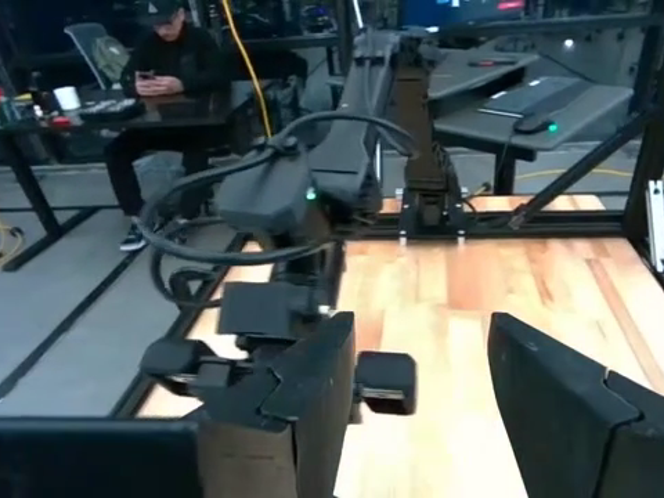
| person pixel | (x=166, y=69) |
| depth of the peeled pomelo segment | No peeled pomelo segment in view. |
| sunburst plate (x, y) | Sunburst plate not visible. |
